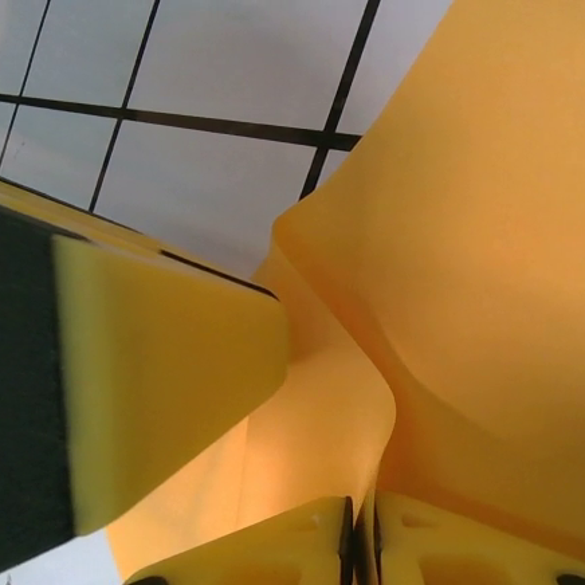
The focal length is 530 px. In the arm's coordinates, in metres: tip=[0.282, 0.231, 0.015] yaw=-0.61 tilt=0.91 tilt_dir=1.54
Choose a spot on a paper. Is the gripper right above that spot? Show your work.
Paper: at (565, 242)
Going straight down, the gripper lands at: (381, 519)
Offset right in the picture ≈ 0.039 m
Offset up in the picture ≈ 0.044 m
Picture right, in the arm's axes = (cos(yaw), sin(yaw)) = (cos(-0.61), sin(-0.61)) = (0.820, -0.573)
Picture up, in the arm's axes = (-sin(yaw), cos(yaw)) = (0.573, 0.820)
Move = offset right × picture right + offset up × picture up = 0.039 × (0.820, -0.573) + 0.044 × (0.573, 0.820) = (0.057, 0.014) m
New position = tip + move = (0.282, 0.231) + (0.057, 0.014) = (0.339, 0.245) m
Length of the move = √(0.057² + 0.014²) = 0.059 m
Lined up (within 0.02 m)? 0.059 ≥ 0.02, so no
